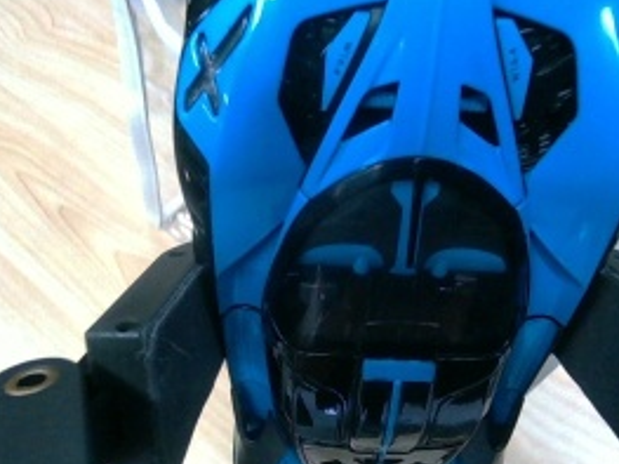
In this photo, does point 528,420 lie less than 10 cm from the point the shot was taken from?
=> No.
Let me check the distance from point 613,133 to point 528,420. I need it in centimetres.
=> I'd say 25.2 cm.
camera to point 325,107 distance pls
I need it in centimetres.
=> 6.4 cm or so.
